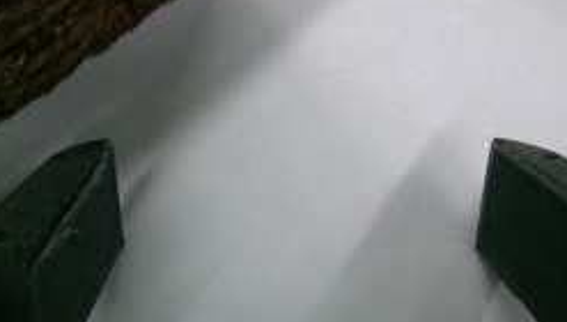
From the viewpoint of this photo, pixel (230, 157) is 110 mm away.
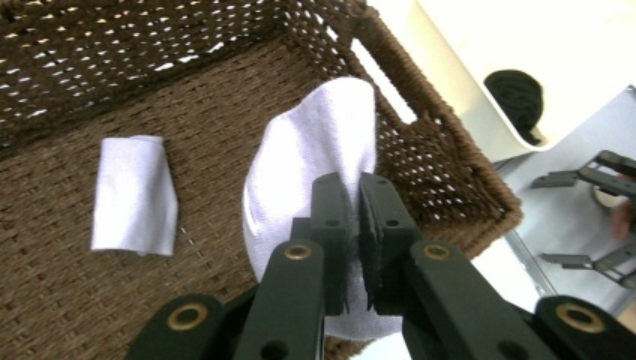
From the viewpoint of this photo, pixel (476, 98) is 293 mm away.
